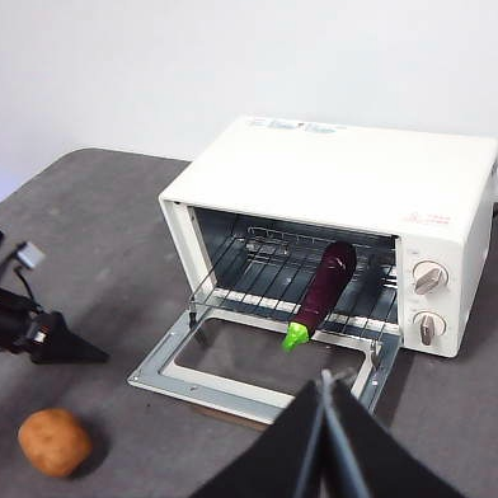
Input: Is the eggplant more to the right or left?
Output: Right
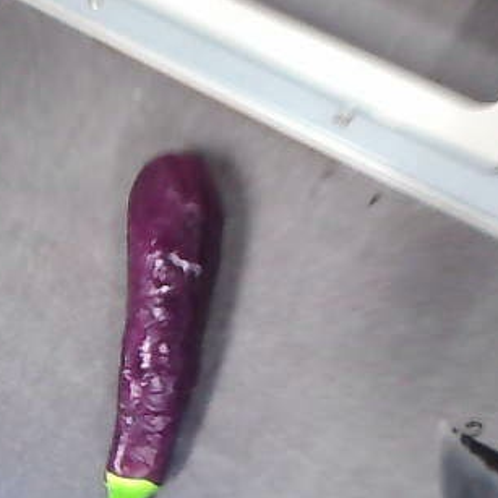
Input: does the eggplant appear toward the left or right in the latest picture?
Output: Left
